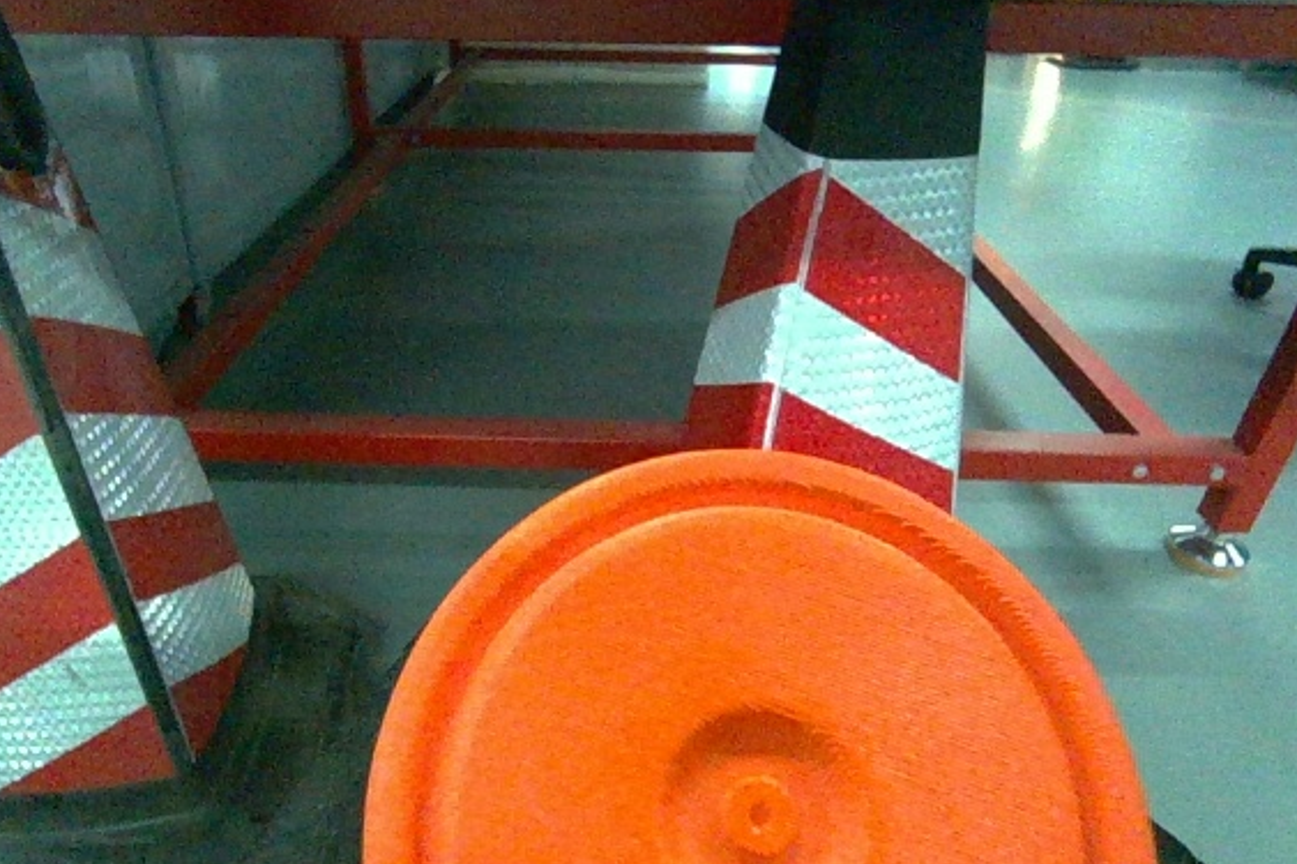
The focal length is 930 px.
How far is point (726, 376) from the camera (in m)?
0.621
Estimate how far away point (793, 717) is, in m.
0.062
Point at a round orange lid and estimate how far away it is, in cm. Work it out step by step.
Position in the image: (740, 722)
Endpoints: (388, 716), (1113, 716)
Size in pixels = 1113 - 388 = 725 px
True size ≈ 4.9 cm
Distance from the camera = focal length × true size / size in pixels = 930 × 4.9 / 725 = 6.3 cm
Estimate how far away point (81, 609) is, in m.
0.567
